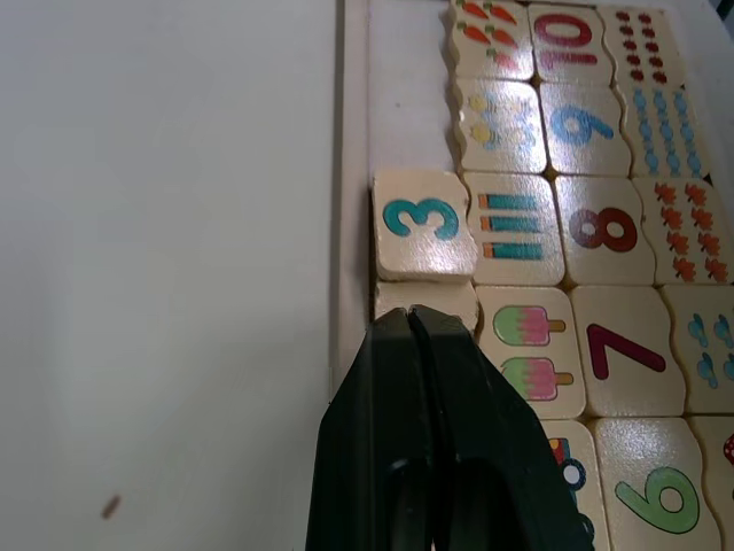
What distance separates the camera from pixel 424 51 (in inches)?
6.12

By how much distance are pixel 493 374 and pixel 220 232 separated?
0.288ft

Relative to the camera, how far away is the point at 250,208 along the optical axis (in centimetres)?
13.2

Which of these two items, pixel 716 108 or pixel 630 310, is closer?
pixel 630 310

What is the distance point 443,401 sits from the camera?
0.07m

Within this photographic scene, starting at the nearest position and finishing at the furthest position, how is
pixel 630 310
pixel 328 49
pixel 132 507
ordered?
pixel 132 507 → pixel 630 310 → pixel 328 49

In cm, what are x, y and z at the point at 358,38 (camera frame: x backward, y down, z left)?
(-15.4, -8.1, 0.3)

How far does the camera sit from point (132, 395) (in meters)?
0.11

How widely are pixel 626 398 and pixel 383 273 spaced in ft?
0.24

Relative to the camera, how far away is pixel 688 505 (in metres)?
0.11

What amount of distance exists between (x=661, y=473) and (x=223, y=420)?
0.11 metres

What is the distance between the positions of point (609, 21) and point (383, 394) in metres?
0.17

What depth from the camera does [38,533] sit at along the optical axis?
10.0cm

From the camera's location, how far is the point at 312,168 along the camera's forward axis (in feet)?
0.45

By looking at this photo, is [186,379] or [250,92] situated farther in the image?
[250,92]

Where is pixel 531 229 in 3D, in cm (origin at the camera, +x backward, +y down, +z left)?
(-13.2, -1.4, -4.8)

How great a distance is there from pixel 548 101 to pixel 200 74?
11.5 centimetres

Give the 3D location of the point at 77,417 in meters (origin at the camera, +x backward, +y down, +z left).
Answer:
(-0.109, 0.034, 0.070)

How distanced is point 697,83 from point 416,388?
0.17m

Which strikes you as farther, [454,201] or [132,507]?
[454,201]

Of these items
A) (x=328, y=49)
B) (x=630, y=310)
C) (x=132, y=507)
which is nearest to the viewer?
(x=132, y=507)

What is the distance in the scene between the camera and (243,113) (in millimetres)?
142

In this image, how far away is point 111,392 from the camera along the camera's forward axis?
0.11m
